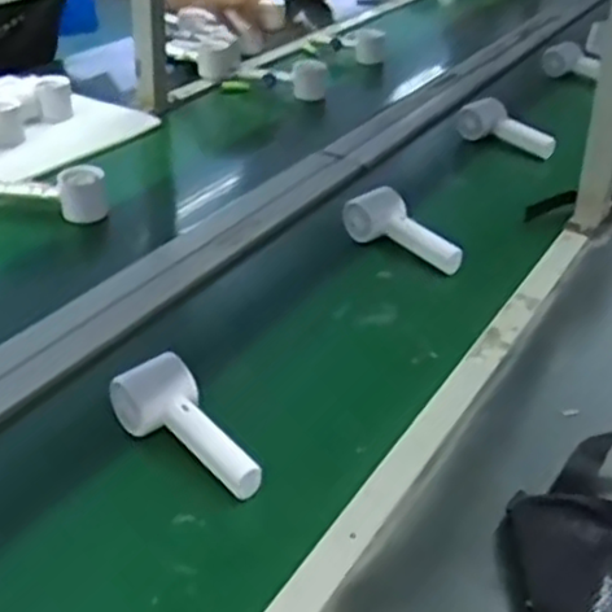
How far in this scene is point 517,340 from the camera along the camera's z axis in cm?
88.5

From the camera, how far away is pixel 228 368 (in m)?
0.866

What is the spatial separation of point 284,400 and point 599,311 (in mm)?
385

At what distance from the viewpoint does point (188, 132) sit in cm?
158.6

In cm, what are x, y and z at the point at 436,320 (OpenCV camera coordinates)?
(14.2, 1.6, 94.3)

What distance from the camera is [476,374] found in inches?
33.66

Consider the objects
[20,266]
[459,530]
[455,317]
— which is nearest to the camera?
[459,530]

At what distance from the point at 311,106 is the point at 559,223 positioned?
54.4 centimetres

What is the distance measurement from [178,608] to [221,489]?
0.371ft

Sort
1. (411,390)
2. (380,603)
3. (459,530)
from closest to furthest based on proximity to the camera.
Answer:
(380,603), (459,530), (411,390)

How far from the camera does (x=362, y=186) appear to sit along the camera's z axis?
3.972ft

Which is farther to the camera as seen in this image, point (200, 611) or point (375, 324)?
point (375, 324)

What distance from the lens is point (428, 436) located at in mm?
787

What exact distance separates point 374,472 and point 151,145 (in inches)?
34.50

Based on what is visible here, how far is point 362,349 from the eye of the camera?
2.800 feet

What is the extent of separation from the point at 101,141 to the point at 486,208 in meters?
0.587

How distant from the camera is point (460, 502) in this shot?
69.8cm

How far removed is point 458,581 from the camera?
2.075 feet

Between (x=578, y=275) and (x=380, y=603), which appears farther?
(x=578, y=275)

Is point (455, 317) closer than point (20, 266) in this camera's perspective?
Yes

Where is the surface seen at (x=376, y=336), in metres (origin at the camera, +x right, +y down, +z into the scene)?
(0.072, 0.030, 0.875)

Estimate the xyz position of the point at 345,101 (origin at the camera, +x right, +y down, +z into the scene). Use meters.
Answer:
(0.069, -0.357, 1.488)

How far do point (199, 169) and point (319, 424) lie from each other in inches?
37.53
